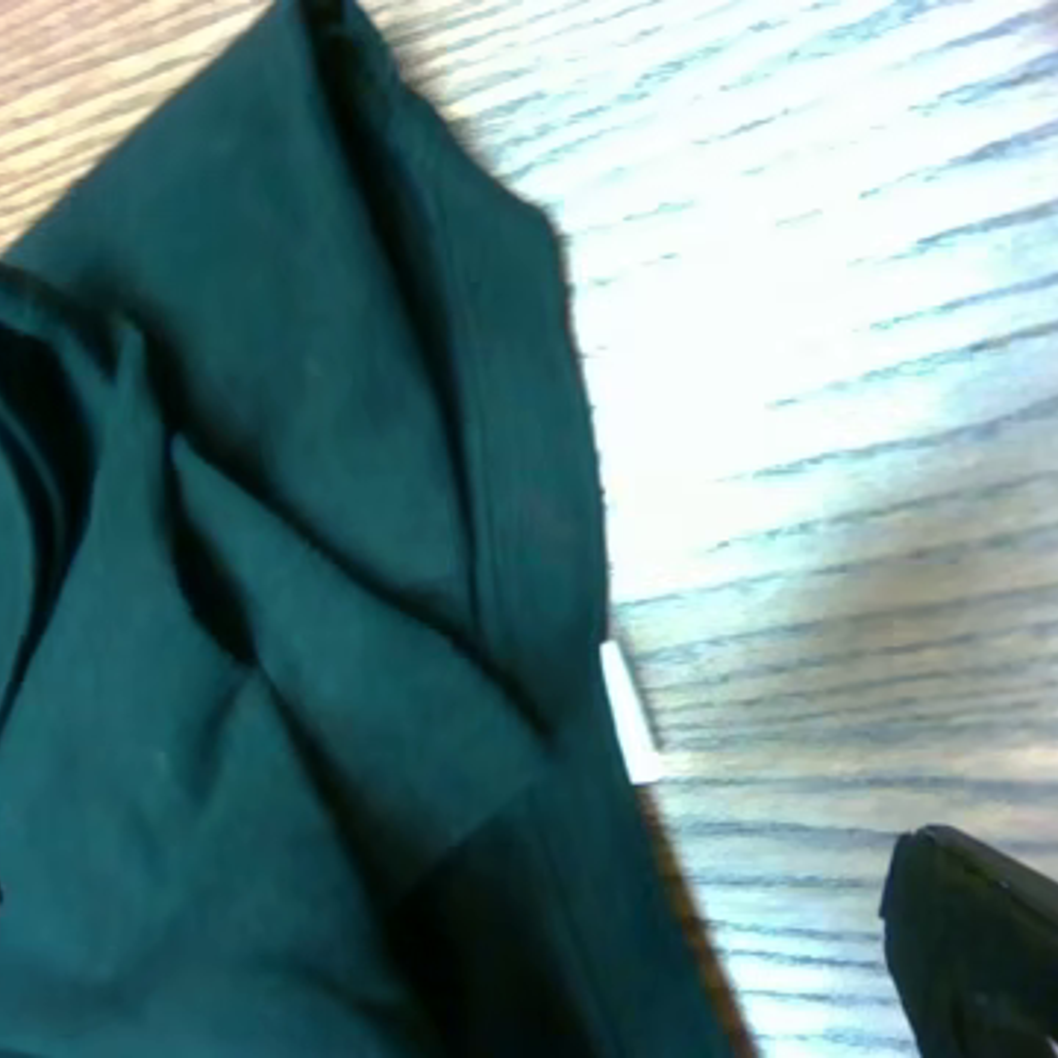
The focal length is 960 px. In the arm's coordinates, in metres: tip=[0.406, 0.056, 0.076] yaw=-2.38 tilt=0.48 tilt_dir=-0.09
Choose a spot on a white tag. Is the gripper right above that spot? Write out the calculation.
White tag: at (618, 689)
Where the gripper would land: (589, 686)
Gap right in the image ≈ 0.006 m
Gap up in the image ≈ 0.000 m
Image right, in the arm's axes = (cos(yaw), sin(yaw)) = (cos(-2.38), sin(-2.38)) = (-0.724, -0.690)
Image up, in the arm's axes = (-sin(yaw), cos(yaw)) = (0.690, -0.724)
Move = gap right × image right + gap up × image up = 0.006 × (-0.724, -0.690) + 0.000 × (0.690, -0.724) = (-0.004, -0.004) m
New position = tip + move = (0.406, 0.056) + (-0.004, -0.004) = (0.402, 0.052) m
Distance to move = √((-0.004)² + (-0.004)²) = 0.006 m
Lined up (within 0.02 m)? 0.006 < 0.02, so yes
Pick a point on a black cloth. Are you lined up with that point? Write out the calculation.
Black cloth: at (163, 501)
Where the gripper would land: (589, 686)
Gap right in the image ≈ -0.084 m
Gap up in the image ≈ 0.033 m
Image right, in the arm's axes = (cos(yaw), sin(yaw)) = (cos(-2.38), sin(-2.38)) = (-0.724, -0.690)
Image up, in the arm's axes = (-sin(yaw), cos(yaw)) = (0.690, -0.724)
Move = gap right × image right + gap up × image up = -0.084 × (-0.724, -0.690) + 0.033 × (0.690, -0.724) = (0.084, 0.034) m
New position = tip + move = (0.406, 0.056) + (0.084, 0.034) = (0.490, 0.090) m
Distance to move = √(0.084² + 0.034²) = 0.091 m
Lined up (within 0.02 m)? 0.091 ≥ 0.02, so no
